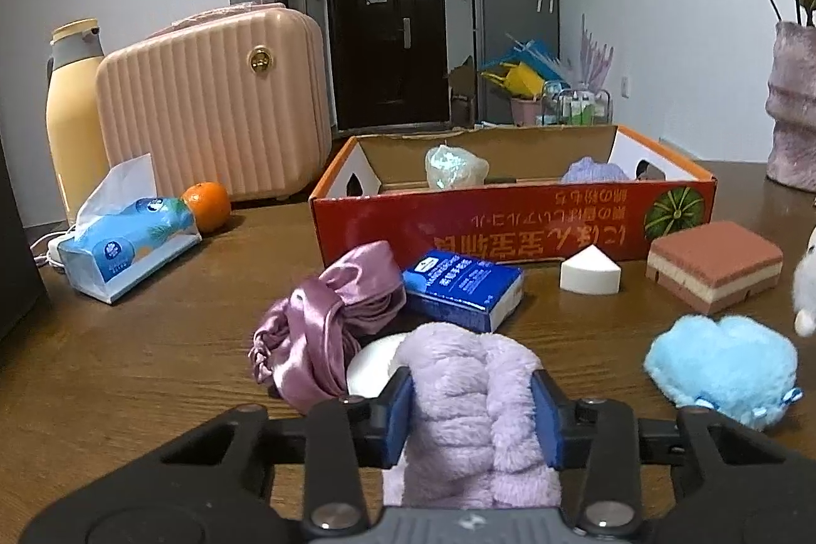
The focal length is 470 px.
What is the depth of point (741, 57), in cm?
97.8
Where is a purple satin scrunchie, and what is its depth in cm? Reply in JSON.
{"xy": [325, 329], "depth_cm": 21.5}
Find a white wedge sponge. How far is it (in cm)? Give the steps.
Pixel: (590, 271)
Endpoints: (560, 267), (620, 272)
Size in pixels = √((620 - 560)² + (272 - 267)²) = 60 px
Real size ≈ 4.4 cm
Depth = focal length · real size / size in pixels = 470 · 4.4 / 60 = 34.5 cm
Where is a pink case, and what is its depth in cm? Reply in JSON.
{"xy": [215, 96], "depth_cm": 46.1}
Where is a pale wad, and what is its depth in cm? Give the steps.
Pixel: (455, 165)
Endpoints: (425, 167), (489, 167)
Size in pixels = 489 - 425 = 64 px
Real size ≈ 7.0 cm
Depth = focal length · real size / size in pixels = 470 · 7.0 / 64 = 51.4 cm
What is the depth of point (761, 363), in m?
0.20
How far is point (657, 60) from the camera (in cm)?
147.9
